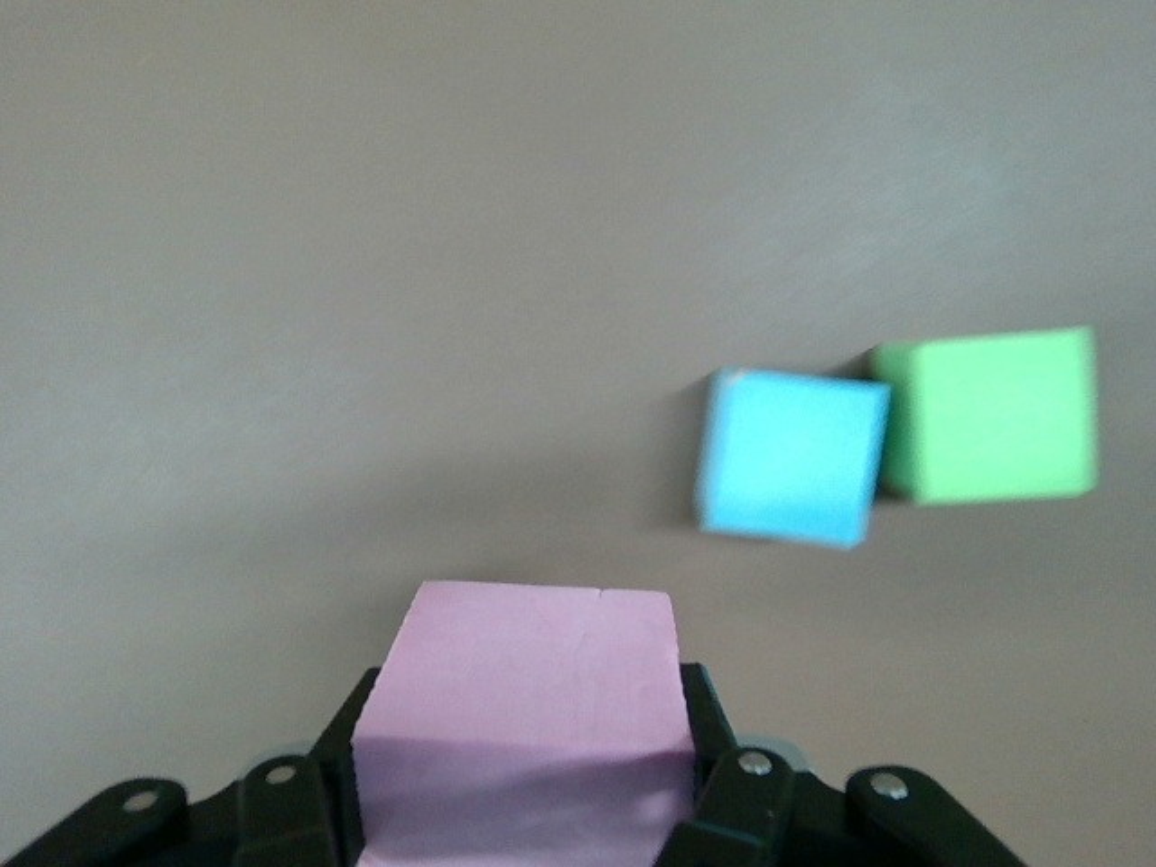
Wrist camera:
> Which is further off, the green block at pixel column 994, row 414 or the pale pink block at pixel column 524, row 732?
That would be the green block.
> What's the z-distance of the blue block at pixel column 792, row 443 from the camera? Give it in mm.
I'd estimate 263 millimeters.
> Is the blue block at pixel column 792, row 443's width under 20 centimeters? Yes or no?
Yes
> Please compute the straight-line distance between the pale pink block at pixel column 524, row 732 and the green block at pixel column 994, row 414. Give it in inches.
That's roughly 8.5 inches.
